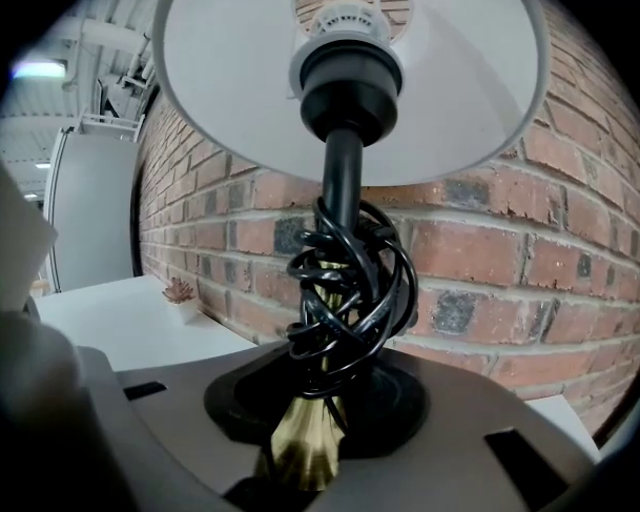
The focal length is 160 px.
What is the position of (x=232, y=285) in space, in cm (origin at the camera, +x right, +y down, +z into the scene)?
(-14.0, 4.7, 23.3)

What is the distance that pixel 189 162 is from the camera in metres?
0.281

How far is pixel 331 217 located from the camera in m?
0.078

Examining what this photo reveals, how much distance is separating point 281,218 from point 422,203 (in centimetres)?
14.7

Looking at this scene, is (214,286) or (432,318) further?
(214,286)

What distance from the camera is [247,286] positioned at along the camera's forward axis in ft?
0.713

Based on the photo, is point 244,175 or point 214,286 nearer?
point 244,175

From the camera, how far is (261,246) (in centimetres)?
19.8

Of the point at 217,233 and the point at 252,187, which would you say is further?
the point at 217,233

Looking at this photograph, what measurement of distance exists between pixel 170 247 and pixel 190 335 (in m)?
0.306

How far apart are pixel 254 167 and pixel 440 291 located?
10.15 inches

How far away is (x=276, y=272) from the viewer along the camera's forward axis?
0.191m

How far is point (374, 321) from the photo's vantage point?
0.231ft

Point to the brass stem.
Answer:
[306,444]

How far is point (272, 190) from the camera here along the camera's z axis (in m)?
0.182

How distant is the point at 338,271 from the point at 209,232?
27.7cm

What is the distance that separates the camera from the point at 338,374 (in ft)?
0.222

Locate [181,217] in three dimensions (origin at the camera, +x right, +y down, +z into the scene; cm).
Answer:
(-33.9, -9.8, 30.9)
